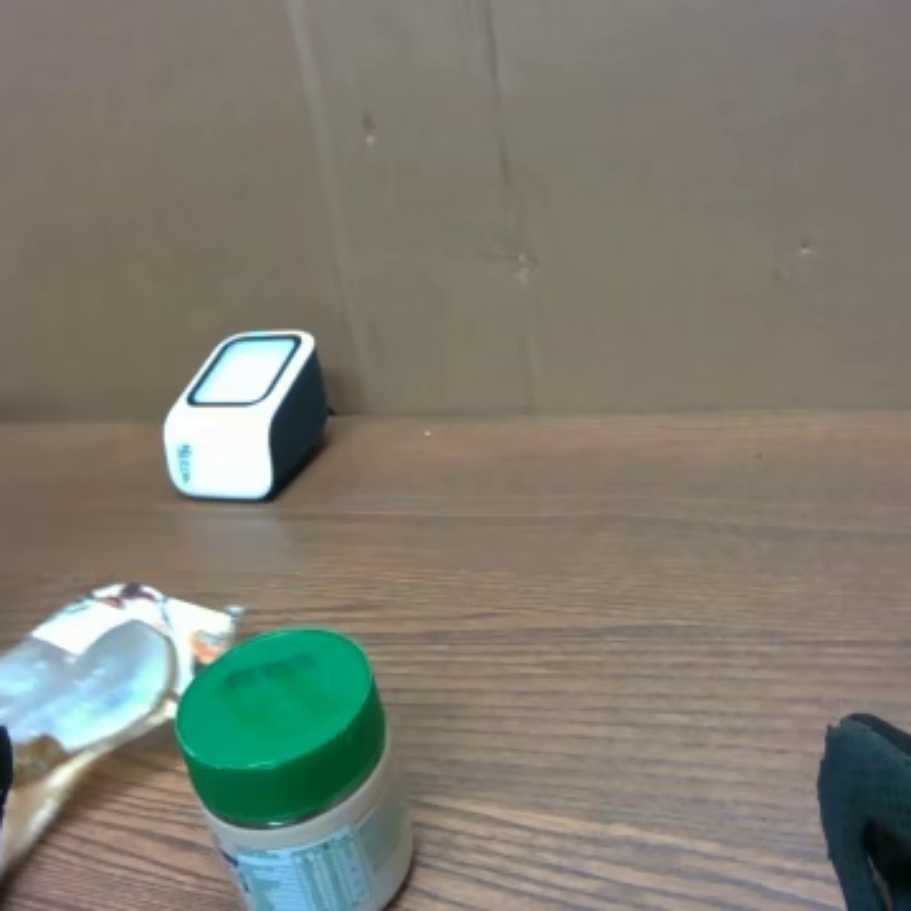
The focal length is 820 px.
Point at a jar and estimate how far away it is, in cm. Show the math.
Pixel: (282, 722)
Opposite edges: (202, 802), (391, 754)
Apparent size = √((391 − 202)² + (802 − 754)²) = 195 px
Actual size ≈ 6.0 cm
Depth = focal length × actual size ÷ apparent size = 820 × 6.0 ÷ 195 = 25.2 cm
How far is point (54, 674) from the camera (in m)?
0.366
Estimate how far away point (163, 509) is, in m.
0.600
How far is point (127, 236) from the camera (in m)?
0.713
